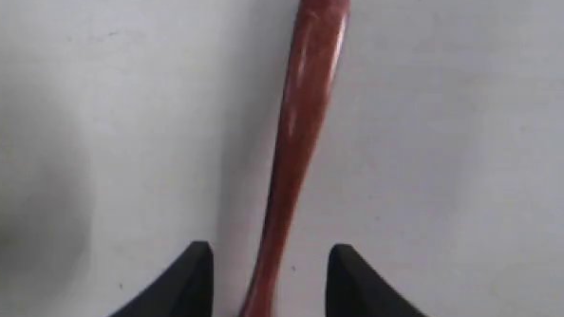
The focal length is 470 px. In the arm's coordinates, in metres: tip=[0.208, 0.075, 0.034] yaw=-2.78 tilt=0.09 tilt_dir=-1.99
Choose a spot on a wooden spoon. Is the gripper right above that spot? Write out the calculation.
Wooden spoon: at (303, 112)
Going straight down, the gripper lands at: (254, 224)
Gap right in the image ≈ 0.013 m
Gap up in the image ≈ 0.040 m
Image right, in the arm's axes = (cos(yaw), sin(yaw)) = (cos(-2.78), sin(-2.78)) = (-0.935, -0.354)
Image up, in the arm's axes = (-sin(yaw), cos(yaw)) = (0.354, -0.935)
Move = gap right × image right + gap up × image up = 0.013 × (-0.935, -0.354) + 0.040 × (0.354, -0.935) = (0.002, -0.042) m
Goal = tip + move = (0.208, 0.075) + (0.002, -0.042) = (0.210, 0.033) m
Distance to move = √(0.002² + (-0.042)²) = 0.042 m
Lined up (within 0.02 m)? 0.042 ≥ 0.02, so no
